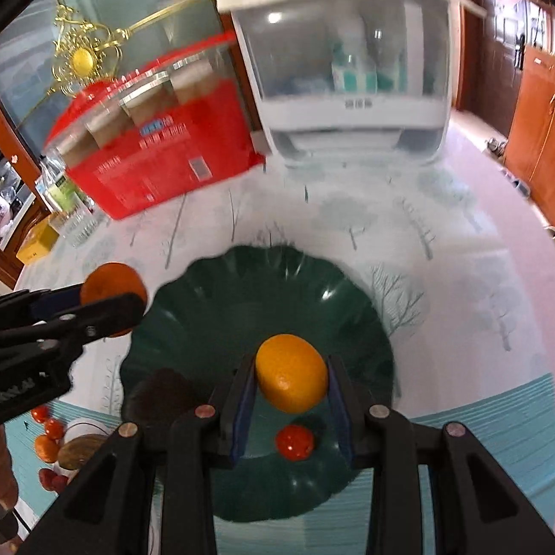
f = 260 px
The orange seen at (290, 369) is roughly 1.2 in across.
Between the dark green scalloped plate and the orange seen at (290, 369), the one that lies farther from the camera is the dark green scalloped plate.
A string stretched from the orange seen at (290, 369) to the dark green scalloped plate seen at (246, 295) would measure 5.8 in.
